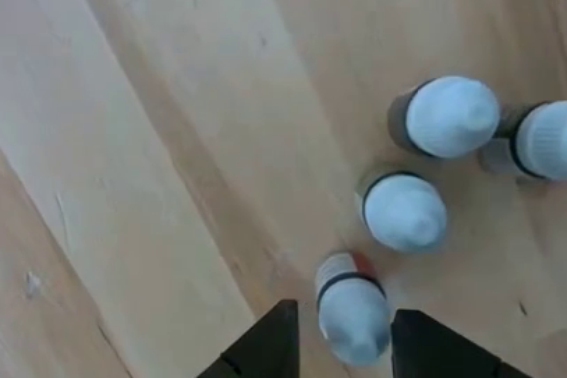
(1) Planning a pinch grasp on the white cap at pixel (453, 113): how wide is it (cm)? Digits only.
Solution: 1.6
